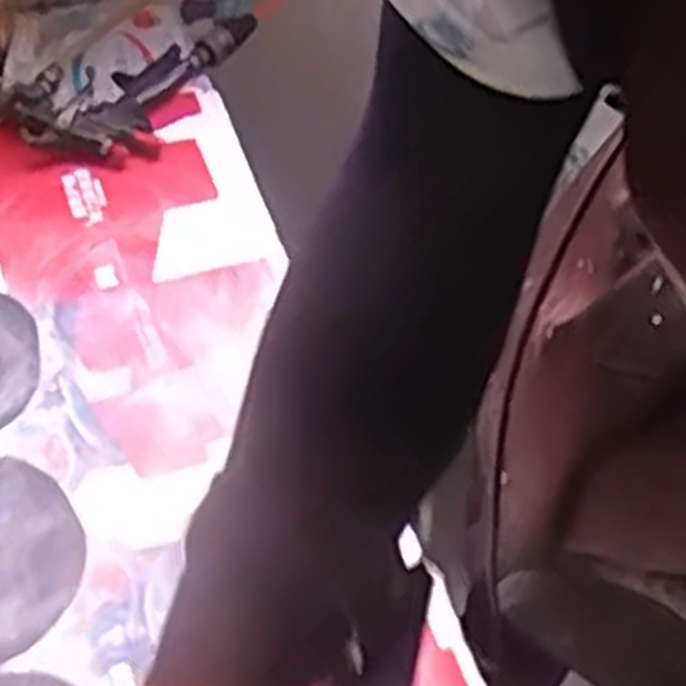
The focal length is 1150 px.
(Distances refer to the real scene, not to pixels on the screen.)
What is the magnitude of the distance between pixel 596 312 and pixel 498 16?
217mm

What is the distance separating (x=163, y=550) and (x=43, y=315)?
214 millimetres

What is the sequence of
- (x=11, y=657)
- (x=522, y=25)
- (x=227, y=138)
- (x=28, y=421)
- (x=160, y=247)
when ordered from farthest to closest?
1. (x=227, y=138)
2. (x=160, y=247)
3. (x=28, y=421)
4. (x=11, y=657)
5. (x=522, y=25)

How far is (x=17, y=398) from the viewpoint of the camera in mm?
791

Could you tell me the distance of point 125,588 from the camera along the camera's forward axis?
70.0 centimetres

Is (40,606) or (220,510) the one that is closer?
(220,510)

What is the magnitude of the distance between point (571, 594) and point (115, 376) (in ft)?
1.129

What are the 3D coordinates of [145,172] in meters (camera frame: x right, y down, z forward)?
(-0.165, -0.141, 0.959)

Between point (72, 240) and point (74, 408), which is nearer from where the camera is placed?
point (74, 408)

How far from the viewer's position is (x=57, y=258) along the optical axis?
34.70 inches

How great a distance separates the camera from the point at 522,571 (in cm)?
72.6

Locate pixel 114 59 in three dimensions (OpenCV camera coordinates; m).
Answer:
(-0.211, -0.261, 1.066)

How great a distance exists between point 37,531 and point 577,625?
1.141 ft

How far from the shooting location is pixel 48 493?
74.1 cm

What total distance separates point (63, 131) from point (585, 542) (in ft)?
1.849

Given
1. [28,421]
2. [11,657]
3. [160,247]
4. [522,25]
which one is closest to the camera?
[522,25]

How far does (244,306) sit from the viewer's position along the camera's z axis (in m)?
0.864

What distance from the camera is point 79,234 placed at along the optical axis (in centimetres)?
90.6

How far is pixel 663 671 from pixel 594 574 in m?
0.078

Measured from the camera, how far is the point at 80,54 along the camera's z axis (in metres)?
1.064

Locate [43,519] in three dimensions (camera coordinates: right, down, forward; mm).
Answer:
(-191, 113, 727)

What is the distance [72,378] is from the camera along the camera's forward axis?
0.803 metres

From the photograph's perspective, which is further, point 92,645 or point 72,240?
point 72,240
